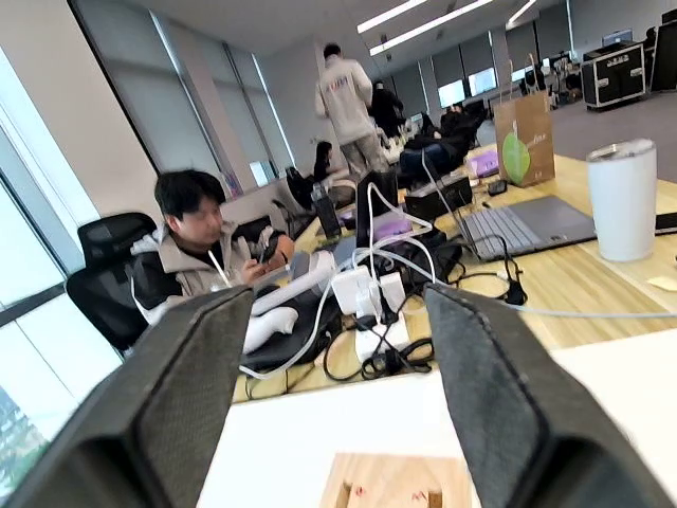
Which of the surface at <38, 93> and the surface at <349, 383> is at the greater distance from the camera?
(1) the surface at <349, 383>
(2) the surface at <38, 93>
2
Tell me how far into the scene the surface at <271, 350> sits, measured from the camera.
(1) 1.236 m
(2) 0.620 m
(3) 0.875 m
2
What's the distance to the surface at <373, 458> from the camera position?
(1) 0.597 m
(2) 0.102 m
(3) 0.331 m
(4) 0.184 m
3
I'd like the distance from the camera to the surface at <396, 372>.
(1) 0.270 m
(2) 0.832 m
(3) 0.474 m
3
The surface at <277, 249> and the surface at <349, 464>: which is further from the camera?
(1) the surface at <349, 464>
(2) the surface at <277, 249>
2
